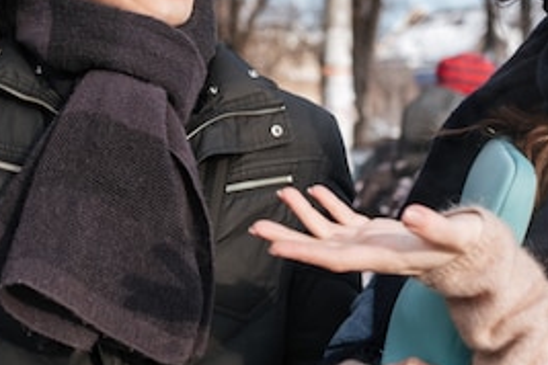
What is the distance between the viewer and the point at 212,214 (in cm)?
197

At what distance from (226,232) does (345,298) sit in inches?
10.0

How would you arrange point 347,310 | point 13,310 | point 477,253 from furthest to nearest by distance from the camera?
point 347,310, point 13,310, point 477,253

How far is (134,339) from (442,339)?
1.65 feet

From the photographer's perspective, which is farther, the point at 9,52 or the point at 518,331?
the point at 9,52

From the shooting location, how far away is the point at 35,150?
6.30 ft

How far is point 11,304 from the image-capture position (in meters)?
1.78

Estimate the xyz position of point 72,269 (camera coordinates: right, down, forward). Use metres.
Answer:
(-0.29, 0.13, 1.78)

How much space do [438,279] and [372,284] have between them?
1.66 feet

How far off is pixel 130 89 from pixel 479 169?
688 mm

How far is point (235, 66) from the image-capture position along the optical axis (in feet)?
7.08

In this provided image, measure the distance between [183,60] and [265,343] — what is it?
0.48 meters

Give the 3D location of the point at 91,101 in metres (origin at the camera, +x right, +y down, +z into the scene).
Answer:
(-0.29, -0.13, 1.93)

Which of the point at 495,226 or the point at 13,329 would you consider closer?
the point at 495,226

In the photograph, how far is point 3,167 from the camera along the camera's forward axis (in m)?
1.97

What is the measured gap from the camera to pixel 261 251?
6.51 ft

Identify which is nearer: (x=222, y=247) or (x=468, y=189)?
(x=468, y=189)

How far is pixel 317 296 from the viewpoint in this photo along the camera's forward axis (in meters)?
2.06

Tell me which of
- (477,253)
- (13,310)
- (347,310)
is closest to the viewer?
(477,253)

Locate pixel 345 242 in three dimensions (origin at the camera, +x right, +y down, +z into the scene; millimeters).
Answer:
(75, 64, 1316)

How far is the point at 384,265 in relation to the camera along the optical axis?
1268 mm

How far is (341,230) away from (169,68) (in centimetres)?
75

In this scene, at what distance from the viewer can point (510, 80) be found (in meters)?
1.73
